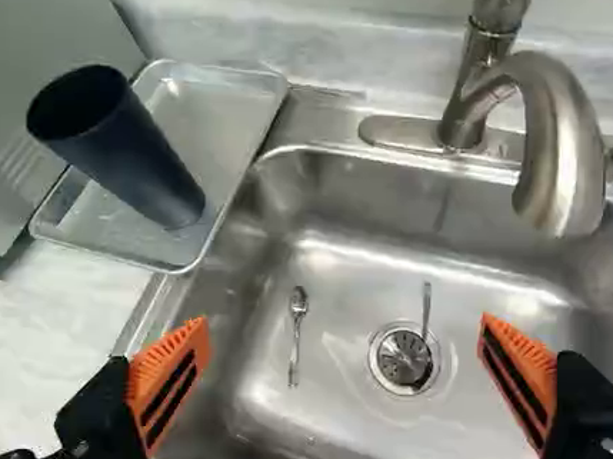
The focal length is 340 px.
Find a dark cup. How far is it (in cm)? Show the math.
Location: (130, 162)
Edges: (98, 182), (150, 114)
Apparent size = sqrt((150 - 98)**2 + (182 - 114)**2) = 86 px
Real size ~ 7.8 cm
Distance from the camera = focal length * real size / apparent size = 340 * 7.8 / 86 = 30.8 cm
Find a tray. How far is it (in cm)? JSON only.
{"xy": [239, 119], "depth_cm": 48.9}
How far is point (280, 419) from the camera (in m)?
0.51
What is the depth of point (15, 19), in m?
0.34
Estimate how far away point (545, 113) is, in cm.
20.2
